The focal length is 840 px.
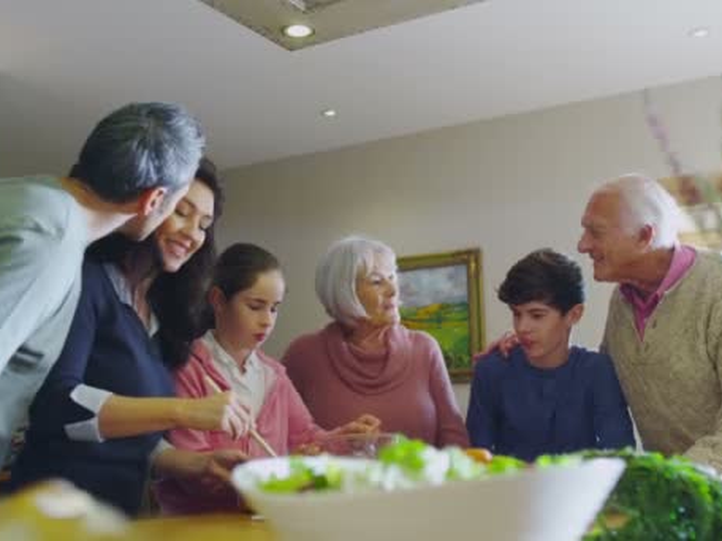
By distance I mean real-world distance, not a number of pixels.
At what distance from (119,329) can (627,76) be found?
10.3 feet

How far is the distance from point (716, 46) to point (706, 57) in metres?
0.12

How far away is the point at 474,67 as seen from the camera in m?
3.76

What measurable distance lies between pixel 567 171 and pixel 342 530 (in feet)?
12.8

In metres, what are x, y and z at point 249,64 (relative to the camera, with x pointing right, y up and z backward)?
(-0.50, 0.92, -3.73)

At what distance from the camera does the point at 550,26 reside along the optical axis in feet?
11.0

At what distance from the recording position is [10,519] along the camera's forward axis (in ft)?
1.12

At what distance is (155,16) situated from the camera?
3.23 m

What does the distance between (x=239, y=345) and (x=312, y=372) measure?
12.3 inches

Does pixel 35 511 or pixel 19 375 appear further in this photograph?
pixel 19 375

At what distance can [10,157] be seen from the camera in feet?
16.6

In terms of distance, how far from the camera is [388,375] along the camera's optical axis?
206cm

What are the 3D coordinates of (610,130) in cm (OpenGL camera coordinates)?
(123, 69, -412)

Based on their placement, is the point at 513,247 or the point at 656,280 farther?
the point at 513,247

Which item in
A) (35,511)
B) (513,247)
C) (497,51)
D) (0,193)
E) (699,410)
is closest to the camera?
(35,511)

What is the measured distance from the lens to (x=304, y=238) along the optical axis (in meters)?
5.10

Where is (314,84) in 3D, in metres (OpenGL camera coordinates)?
(-0.22, 0.88, -3.97)

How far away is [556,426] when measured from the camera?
1.80 metres

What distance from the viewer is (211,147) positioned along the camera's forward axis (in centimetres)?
490

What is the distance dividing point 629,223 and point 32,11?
246 cm

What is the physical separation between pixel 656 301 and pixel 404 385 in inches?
24.6

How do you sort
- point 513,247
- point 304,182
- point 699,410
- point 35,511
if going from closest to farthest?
point 35,511 → point 699,410 → point 513,247 → point 304,182
